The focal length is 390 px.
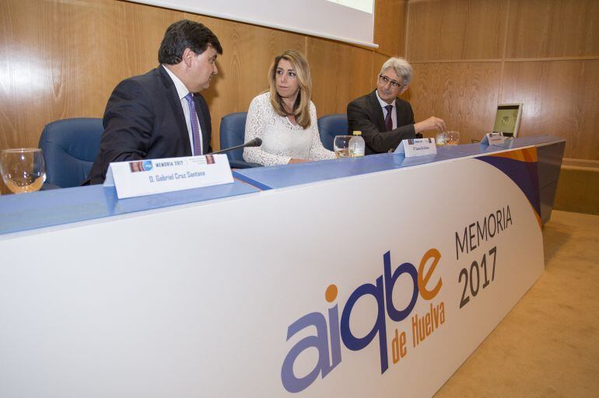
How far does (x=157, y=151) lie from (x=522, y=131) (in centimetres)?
455

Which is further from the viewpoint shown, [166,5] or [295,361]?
[166,5]

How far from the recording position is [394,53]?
4.88 m

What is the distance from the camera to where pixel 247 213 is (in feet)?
2.50

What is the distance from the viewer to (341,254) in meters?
0.96

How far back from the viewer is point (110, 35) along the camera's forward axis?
2.28m

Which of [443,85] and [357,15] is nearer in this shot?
[357,15]

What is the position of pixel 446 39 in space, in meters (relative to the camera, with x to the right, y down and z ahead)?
(1.85, -2.01, 4.93)

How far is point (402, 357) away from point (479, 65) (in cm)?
457

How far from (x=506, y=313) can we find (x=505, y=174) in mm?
706

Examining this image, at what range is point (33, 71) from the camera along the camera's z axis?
2.05 m

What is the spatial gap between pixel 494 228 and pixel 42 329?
1699mm

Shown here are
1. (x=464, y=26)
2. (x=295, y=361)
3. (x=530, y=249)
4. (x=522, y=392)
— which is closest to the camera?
(x=295, y=361)

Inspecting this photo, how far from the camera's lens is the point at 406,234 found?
119cm

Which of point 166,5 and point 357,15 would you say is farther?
point 357,15

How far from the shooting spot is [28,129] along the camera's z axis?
6.88 feet

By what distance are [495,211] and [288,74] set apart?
1.32m

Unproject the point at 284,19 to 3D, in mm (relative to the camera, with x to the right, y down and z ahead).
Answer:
(-122, -1438, 3141)

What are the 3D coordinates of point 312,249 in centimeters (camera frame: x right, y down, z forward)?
(3, 11, 89)

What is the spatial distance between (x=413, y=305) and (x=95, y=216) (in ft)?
3.17

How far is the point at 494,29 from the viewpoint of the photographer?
15.2ft

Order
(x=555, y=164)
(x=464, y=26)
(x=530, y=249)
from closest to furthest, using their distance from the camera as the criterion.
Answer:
(x=530, y=249) → (x=555, y=164) → (x=464, y=26)

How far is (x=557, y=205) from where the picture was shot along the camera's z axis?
13.9 ft
